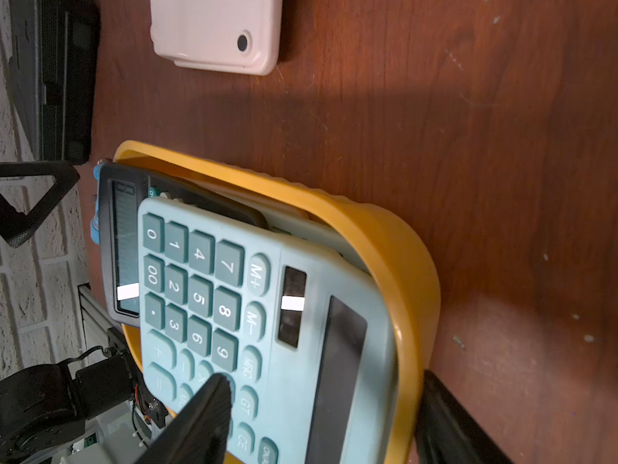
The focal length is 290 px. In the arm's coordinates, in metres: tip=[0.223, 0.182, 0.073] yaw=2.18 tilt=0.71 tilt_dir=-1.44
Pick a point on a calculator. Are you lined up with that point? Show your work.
Calculator: pixel (258, 308)
Where the gripper would land, going straight down: (341, 373)
Offset right in the picture ~ -0.040 m
Offset up in the picture ~ 0.014 m
Picture right, in the arm's axes = (cos(yaw), sin(yaw)) = (cos(2.18), sin(2.18)) = (-0.572, 0.820)
Picture up, in the arm's axes = (-sin(yaw), cos(yaw)) = (-0.820, -0.572)
Move = offset right * picture right + offset up * picture up = -0.040 * (-0.572, 0.820) + 0.014 * (-0.820, -0.572) = (0.011, -0.041) m
Target = tip + move = (0.223, 0.182) + (0.011, -0.041) = (0.234, 0.141) m
Length of the move = sqrt(0.011**2 + (-0.041)**2) = 0.042 m
Lined up (within 0.02 m)? 0.042 >= 0.02, so no
